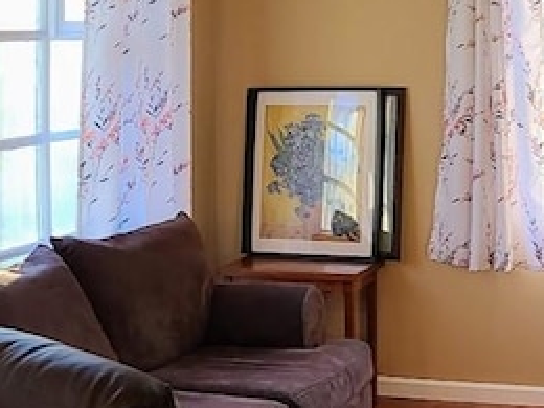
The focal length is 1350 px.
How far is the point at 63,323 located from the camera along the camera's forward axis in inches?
157

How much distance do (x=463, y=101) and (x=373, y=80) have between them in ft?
1.50

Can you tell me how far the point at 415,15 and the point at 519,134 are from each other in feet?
2.25

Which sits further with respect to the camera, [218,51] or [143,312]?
[218,51]

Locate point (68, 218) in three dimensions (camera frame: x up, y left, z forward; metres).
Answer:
(-0.06, 0.76, 5.11)

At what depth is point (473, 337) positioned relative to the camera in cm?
569

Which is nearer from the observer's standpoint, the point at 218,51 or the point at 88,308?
the point at 88,308

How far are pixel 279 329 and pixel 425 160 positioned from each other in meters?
1.33

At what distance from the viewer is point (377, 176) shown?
18.6 feet

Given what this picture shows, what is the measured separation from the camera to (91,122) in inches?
191

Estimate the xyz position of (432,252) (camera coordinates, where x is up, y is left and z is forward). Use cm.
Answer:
(-20, -66, 556)

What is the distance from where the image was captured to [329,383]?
14.2 feet

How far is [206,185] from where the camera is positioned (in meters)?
5.98

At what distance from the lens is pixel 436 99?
5610 millimetres

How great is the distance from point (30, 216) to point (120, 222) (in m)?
0.34

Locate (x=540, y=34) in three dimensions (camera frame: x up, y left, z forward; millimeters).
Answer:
(669, -1062, 5340)

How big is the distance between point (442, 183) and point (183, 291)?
1386 mm

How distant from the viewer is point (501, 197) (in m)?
5.38

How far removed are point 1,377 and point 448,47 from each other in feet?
11.2

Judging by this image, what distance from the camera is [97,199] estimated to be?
490 cm

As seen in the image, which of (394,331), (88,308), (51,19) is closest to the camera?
(88,308)

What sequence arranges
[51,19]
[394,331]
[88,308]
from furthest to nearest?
1. [394,331]
2. [51,19]
3. [88,308]

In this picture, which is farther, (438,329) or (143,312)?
(438,329)
